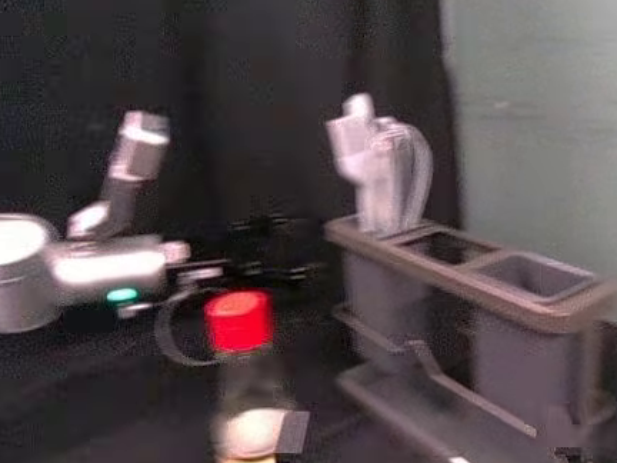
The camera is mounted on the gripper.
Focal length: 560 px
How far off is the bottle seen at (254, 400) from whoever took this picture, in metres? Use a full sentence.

The distance between the lens and the bottle seen at (254, 400) is 0.324 metres.

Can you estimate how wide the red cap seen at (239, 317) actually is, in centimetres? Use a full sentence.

The red cap seen at (239, 317) is roughly 3.4 centimetres across.

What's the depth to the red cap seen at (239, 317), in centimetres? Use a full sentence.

The estimated depth of the red cap seen at (239, 317) from the camera is 30.2 centimetres.

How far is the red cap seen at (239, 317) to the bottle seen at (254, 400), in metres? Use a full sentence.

A string stretched from the red cap seen at (239, 317) to the bottle seen at (254, 400) would measure 0.056 metres.

